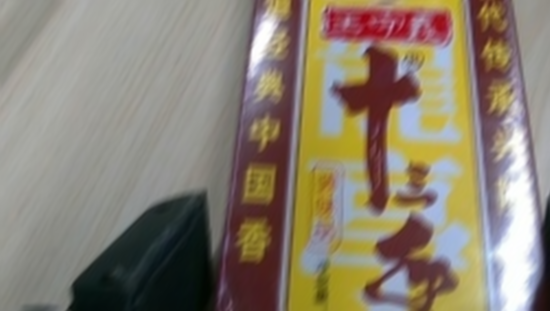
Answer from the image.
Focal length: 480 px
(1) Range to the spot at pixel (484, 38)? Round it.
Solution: 10 centimeters.
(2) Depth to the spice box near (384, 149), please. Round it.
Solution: 9 centimeters.
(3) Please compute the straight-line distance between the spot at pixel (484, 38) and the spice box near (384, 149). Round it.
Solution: 4 centimeters.
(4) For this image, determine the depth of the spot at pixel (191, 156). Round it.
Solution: 12 centimeters.
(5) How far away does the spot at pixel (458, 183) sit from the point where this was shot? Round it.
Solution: 9 centimeters.
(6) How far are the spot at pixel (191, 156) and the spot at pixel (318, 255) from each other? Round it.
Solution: 5 centimeters.
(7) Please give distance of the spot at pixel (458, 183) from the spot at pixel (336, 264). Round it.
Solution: 3 centimeters.
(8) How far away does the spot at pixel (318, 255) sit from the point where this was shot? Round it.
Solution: 9 centimeters.
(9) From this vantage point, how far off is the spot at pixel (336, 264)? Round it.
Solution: 9 centimeters.
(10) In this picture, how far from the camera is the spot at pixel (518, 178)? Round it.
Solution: 8 centimeters.
